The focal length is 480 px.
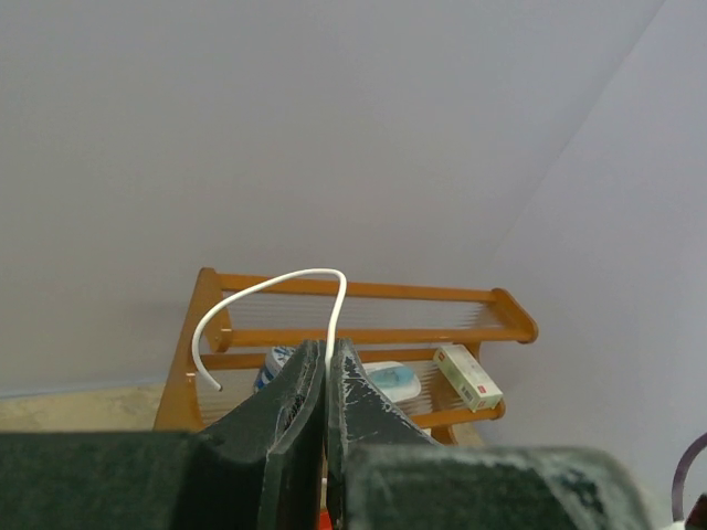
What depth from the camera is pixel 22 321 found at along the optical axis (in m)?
0.57

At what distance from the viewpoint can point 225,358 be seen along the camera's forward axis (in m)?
0.61

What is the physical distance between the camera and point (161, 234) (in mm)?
585

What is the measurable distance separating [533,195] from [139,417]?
770 millimetres

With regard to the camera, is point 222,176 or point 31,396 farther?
point 31,396

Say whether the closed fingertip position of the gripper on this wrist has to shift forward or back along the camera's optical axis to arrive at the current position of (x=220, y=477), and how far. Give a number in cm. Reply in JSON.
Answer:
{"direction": "back", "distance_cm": 10.8}

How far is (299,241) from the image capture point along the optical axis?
2.292 ft

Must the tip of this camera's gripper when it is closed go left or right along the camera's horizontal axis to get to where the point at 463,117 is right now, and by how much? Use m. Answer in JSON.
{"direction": "right", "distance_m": 0.169}

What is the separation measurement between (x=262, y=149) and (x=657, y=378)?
67.9 centimetres

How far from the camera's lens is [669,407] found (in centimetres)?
71.2

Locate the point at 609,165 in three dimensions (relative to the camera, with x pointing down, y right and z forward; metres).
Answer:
(-0.170, 0.436, 0.805)

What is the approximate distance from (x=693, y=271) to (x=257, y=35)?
686 millimetres

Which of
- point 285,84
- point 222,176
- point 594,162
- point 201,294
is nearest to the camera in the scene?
point 201,294

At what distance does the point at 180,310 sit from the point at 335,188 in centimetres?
28.1

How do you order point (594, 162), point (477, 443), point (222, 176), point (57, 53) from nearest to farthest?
1. point (57, 53)
2. point (222, 176)
3. point (594, 162)
4. point (477, 443)

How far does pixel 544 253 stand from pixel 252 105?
611 mm

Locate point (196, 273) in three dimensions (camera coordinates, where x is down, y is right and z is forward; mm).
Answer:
(11, -215, 647)

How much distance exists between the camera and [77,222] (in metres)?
0.53

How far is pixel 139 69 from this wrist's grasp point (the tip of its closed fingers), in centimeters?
43.0

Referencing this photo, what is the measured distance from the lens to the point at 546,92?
0.74 m

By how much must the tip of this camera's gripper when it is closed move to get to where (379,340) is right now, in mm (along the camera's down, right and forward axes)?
(63, 38, 414)

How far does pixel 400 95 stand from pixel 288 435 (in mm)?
606

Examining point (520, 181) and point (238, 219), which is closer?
point (238, 219)

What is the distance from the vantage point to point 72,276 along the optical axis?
56.5 cm

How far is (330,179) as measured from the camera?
65.4 cm

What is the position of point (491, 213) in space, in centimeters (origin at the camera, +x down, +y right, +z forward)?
(-9.5, 25.3, 87.7)

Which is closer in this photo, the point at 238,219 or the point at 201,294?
the point at 201,294
